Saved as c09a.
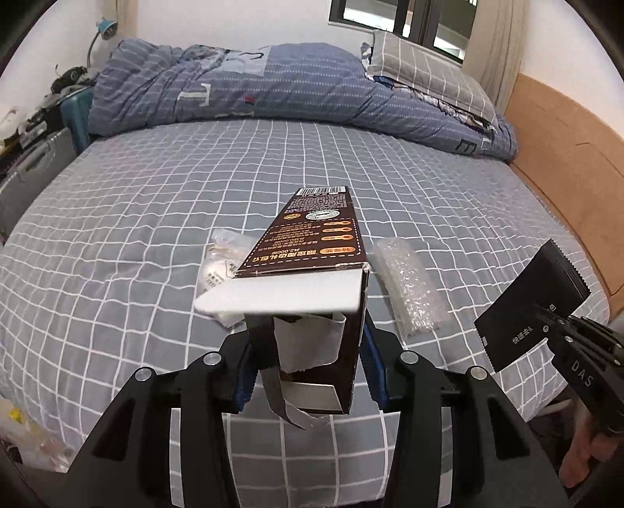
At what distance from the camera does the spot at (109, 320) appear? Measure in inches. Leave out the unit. 8.4
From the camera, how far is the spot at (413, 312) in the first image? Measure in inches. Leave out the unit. 10.1
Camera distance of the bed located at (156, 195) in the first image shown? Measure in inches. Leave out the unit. 15.4
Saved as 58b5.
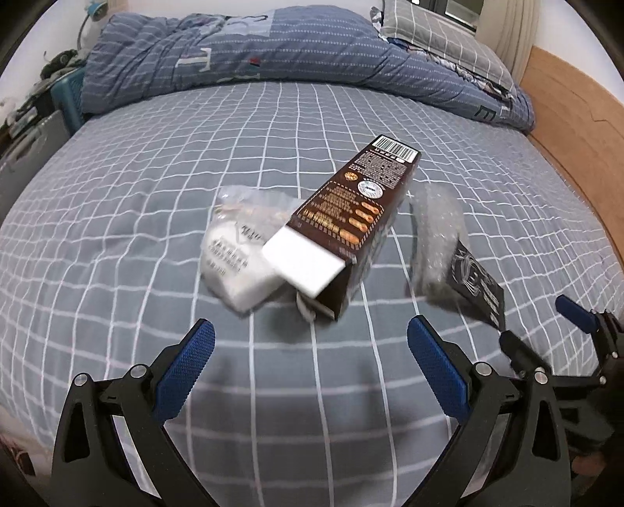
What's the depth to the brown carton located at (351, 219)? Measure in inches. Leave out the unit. 5.3
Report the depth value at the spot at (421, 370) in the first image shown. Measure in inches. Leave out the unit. 2.6
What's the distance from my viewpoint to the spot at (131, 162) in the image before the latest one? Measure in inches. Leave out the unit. 19.2
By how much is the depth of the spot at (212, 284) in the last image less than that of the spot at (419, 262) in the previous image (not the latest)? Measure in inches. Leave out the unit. 5.0
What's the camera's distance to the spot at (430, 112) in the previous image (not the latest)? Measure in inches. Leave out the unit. 28.5
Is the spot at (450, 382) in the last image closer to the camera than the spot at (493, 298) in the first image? Yes
